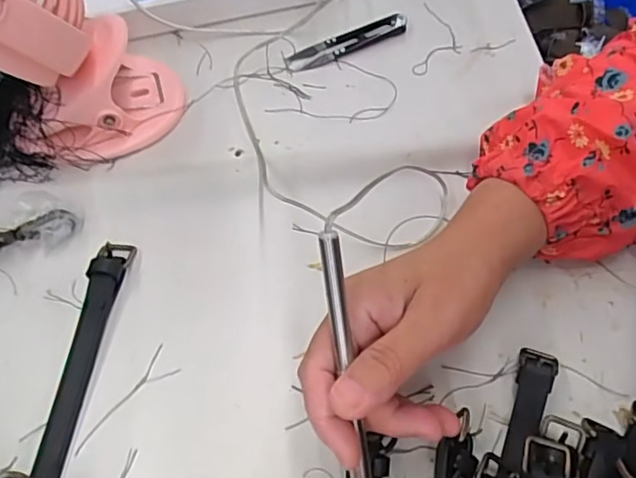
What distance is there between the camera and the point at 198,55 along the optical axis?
459mm

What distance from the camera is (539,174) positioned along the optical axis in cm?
31.4

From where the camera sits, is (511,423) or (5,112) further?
(5,112)

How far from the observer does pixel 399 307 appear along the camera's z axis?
270mm

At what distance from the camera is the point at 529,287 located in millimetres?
352

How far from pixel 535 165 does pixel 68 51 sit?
0.876 ft

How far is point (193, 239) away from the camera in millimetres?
379

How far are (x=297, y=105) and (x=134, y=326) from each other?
19.2 cm

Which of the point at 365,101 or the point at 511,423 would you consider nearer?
the point at 511,423

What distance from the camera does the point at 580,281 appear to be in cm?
35.4

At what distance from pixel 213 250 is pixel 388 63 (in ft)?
0.657

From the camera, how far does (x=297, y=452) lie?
1.035 feet

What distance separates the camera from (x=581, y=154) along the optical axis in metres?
0.310

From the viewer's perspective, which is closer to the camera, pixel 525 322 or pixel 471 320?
pixel 471 320

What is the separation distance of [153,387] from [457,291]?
18.1 centimetres

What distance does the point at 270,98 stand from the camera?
17.07 inches

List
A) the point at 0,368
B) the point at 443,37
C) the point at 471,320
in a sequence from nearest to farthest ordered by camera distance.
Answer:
the point at 471,320 → the point at 0,368 → the point at 443,37

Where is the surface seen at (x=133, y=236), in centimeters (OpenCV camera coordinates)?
(-11.8, -0.2, 38.2)

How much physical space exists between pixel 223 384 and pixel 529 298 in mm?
188

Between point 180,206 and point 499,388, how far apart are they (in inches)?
8.99

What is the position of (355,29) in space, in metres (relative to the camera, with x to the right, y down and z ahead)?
(0.031, -0.169, 0.460)

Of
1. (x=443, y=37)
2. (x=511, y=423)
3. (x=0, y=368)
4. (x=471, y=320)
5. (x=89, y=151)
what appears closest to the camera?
(x=471, y=320)

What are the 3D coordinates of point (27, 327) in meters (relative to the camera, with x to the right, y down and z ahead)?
(-0.169, 0.051, 0.356)
